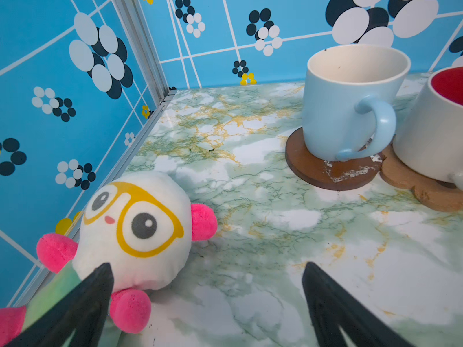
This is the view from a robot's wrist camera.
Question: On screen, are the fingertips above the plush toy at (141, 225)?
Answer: No.

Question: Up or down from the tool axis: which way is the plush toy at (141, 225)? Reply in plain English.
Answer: It's down.

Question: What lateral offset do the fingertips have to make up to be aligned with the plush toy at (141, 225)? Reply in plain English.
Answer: About 55 millimetres to the left.

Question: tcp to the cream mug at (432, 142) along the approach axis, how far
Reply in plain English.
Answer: 116 millimetres forward.

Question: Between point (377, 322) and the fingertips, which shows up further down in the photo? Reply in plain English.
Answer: In the photo, point (377, 322) appears further down.

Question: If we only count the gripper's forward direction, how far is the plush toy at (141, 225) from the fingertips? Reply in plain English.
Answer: 66 millimetres in the pointing direction.

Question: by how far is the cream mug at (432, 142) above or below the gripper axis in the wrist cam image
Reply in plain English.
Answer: A correction of 18 millimetres up.

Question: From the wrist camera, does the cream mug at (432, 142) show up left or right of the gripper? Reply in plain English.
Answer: Going by the photo, right.

